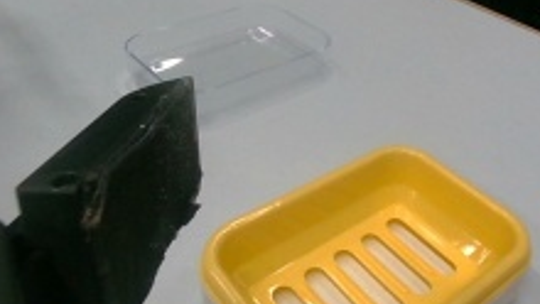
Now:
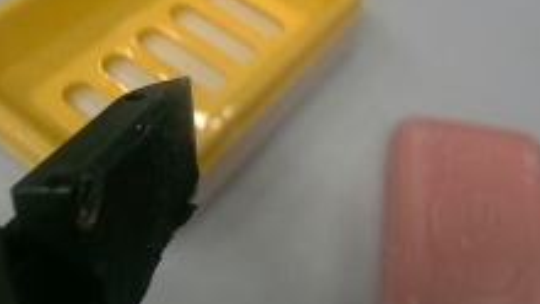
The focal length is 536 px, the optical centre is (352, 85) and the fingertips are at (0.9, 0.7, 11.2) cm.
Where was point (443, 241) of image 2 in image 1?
out of view
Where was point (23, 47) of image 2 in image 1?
[254, 249]
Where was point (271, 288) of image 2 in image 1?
out of view
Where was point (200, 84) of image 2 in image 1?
out of view
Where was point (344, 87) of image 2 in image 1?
out of view
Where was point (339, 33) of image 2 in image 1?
[508, 283]
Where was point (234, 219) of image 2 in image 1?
out of view
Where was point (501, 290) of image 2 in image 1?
out of view
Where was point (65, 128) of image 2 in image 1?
out of view
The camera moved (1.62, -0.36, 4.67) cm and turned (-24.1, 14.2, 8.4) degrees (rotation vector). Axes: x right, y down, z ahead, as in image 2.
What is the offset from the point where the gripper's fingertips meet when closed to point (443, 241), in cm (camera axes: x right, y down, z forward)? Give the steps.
In image 1: out of view, so can't triangulate
Depth ≈ 16.0 cm
Right of the camera = (x - centre x) · depth / focal length = (443 - 352) · 16.0 / 536 = 2.7 cm
Down from the camera = (y - centre y) · depth / focal length = (241 - 85) · 16.0 / 536 = 4.7 cm
Offset = (right, down, depth) - fingertips = (2.7, 4.7, 16.0) - (0.9, 0.7, 11.2) = (1.8, 4.0, 4.8) cm
If I closed now, would that point be between the fingertips? no
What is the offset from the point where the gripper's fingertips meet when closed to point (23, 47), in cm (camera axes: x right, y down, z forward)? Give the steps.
In image 1: (254, 249)
Lens distortion: small
Without the rotation = (254, 249) rotated by (24.1, -14.2, -8.4) degrees = (123, 44)
Shift in x = 123 - 23 = 100 px
Pixels from centre = 123 - 352 = -229 px
Depth = (focal length · move right - pixels from centre · move ahead) / shift = (536 · 1.62 - (-229) · 4.67) / 100 = (868.32 - (-1069.43)) / 100 = 1937.75 / 100 = 19.4 cm
Right of the camera = (x - centre x) · depth / focal length = (23 - 352) · 19.4 / 536 = -11.9 cm
Down from the camera = (y - centre y) · depth / focal length = (47 - 85) · 19.4 / 536 = -1.4 cm
Offset = (right, down, depth) - fingertips = (-11.9, -1.4, 19.4) - (0.9, 0.7, 11.2) = (-12.8, -2.1, 8.2) cm
If I closed now, would that point be between the fingertips? no
